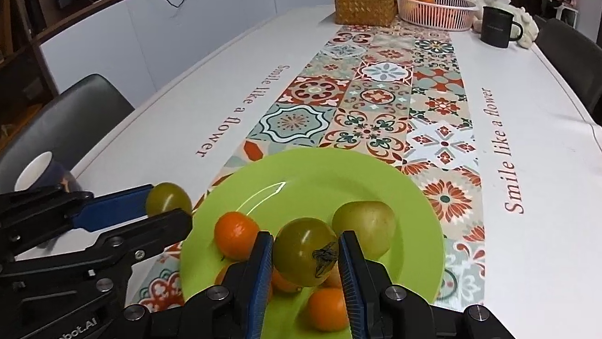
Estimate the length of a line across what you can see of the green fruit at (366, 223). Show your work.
Real size ≈ 4.6 cm
Edges: (343, 205), (391, 243)
Size in the image = √((391 - 343)² + (243 - 205)²) = 61 px
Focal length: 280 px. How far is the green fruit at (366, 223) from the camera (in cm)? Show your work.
Distance from the camera = focal length · real size / size in the image = 280 · 4.6 / 61 = 21.1 cm
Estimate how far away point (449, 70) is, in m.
0.466
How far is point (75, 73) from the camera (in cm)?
69.7
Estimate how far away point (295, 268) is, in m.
0.108
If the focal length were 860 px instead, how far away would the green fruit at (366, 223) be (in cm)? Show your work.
Distance from the camera = focal length · real size / size in the image = 860 · 4.6 / 61 = 64.9 cm
